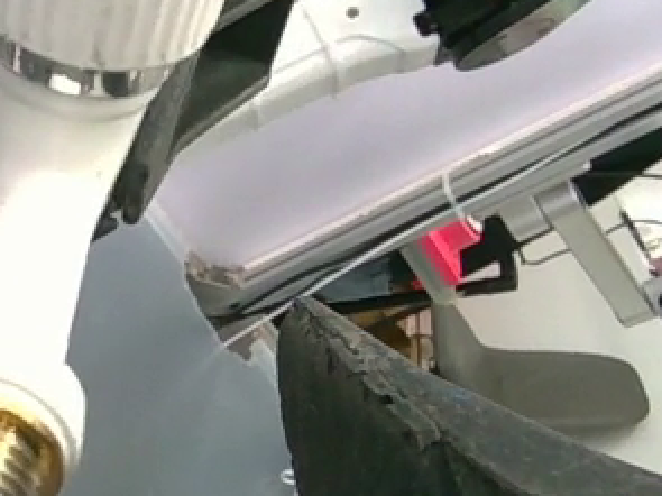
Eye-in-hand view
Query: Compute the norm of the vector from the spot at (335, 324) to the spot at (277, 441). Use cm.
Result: 83 centimeters
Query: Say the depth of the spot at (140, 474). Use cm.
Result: 71 centimeters
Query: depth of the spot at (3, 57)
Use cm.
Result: 12 centimeters
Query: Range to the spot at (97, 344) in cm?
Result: 73 centimeters
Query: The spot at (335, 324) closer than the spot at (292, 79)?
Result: Yes
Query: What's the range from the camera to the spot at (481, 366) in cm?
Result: 340 centimeters
